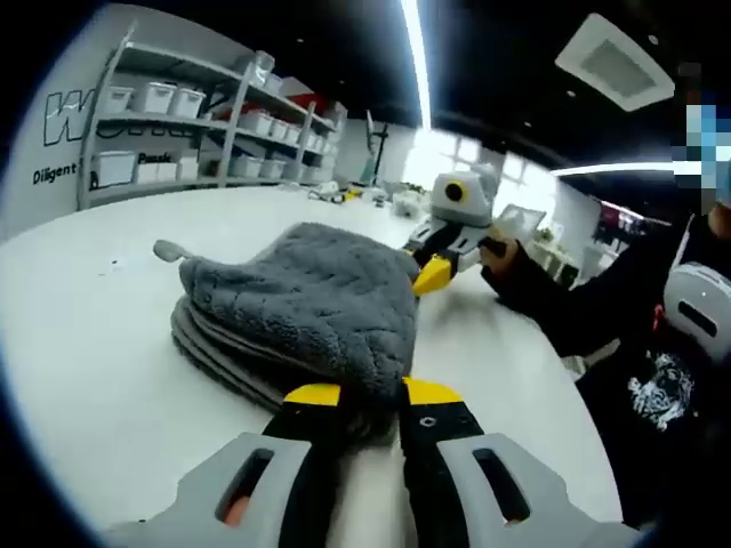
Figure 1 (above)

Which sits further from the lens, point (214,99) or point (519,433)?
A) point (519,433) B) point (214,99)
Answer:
B)
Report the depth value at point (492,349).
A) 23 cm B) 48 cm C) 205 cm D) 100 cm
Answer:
A)
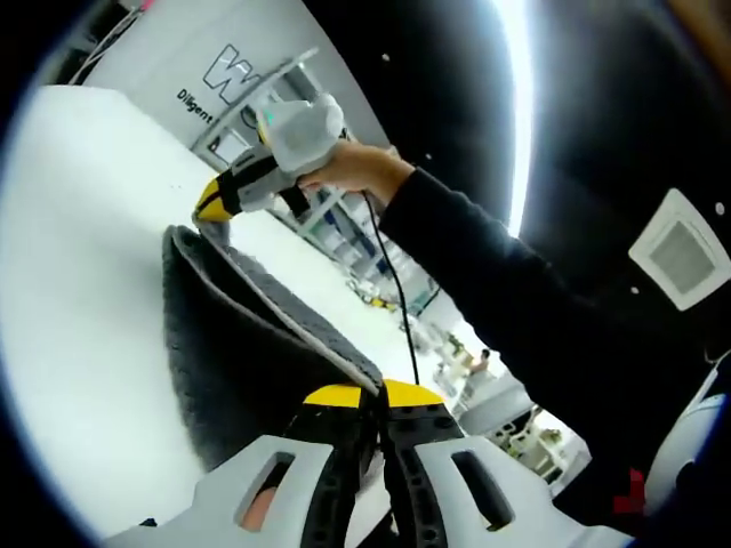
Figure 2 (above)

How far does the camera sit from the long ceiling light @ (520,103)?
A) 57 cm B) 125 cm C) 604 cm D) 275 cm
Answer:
B)
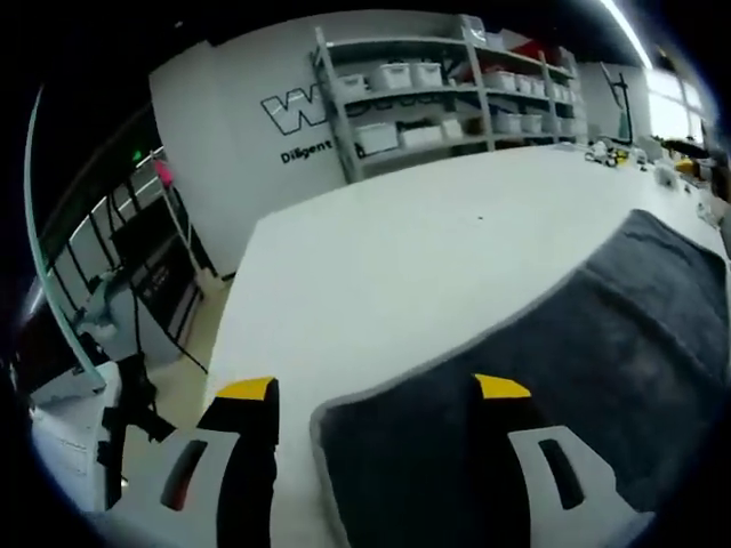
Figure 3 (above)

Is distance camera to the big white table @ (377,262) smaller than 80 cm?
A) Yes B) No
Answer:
A)
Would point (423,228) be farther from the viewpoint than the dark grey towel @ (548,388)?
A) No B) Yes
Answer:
B)
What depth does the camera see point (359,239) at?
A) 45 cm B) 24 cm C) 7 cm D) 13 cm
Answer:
A)
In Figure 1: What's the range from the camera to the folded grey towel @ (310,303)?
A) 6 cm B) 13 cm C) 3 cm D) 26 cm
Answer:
B)
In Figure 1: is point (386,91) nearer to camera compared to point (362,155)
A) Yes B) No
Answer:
A)
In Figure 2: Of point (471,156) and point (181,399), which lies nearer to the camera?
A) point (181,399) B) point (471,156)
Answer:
A)
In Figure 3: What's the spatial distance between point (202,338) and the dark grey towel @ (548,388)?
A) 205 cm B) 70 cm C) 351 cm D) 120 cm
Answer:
A)
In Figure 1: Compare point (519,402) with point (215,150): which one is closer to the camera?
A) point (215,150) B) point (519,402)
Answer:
B)
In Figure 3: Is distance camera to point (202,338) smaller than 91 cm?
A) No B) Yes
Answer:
A)
